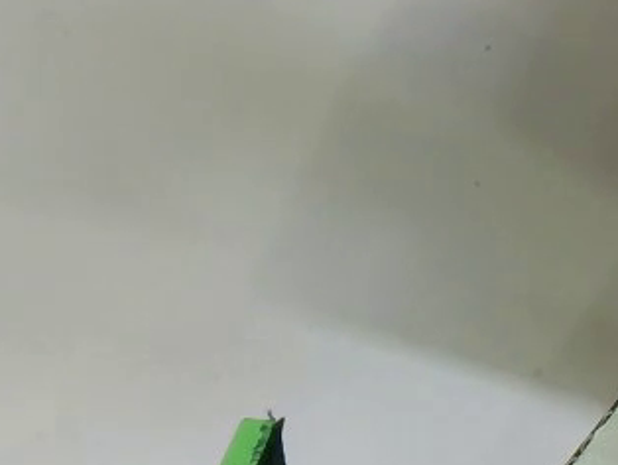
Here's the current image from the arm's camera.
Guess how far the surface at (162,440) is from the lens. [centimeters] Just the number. 27.2
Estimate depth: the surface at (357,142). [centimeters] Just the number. 22.1
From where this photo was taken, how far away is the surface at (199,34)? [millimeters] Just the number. 204
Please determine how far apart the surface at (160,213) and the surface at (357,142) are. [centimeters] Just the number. 6.7
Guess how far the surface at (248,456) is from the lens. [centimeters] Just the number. 13.0
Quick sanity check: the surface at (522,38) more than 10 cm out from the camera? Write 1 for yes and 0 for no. 1
